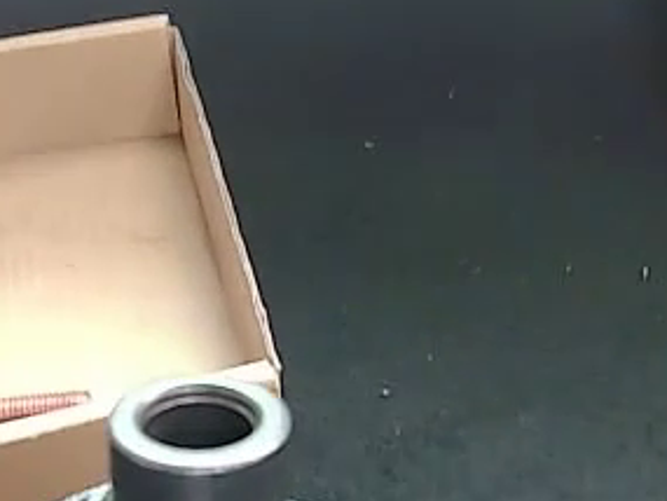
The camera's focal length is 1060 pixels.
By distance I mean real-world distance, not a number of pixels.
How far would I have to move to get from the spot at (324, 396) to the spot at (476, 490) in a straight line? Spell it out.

Five centimetres.

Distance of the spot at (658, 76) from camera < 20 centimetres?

Nope.

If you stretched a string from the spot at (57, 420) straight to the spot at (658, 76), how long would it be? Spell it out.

Twenty-six centimetres.

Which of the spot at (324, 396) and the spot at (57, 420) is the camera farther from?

The spot at (324, 396).

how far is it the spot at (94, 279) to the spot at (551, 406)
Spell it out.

Thirteen centimetres.

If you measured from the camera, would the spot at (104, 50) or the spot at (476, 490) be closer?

The spot at (476, 490).

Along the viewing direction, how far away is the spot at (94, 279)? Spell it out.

Thirty-one centimetres.

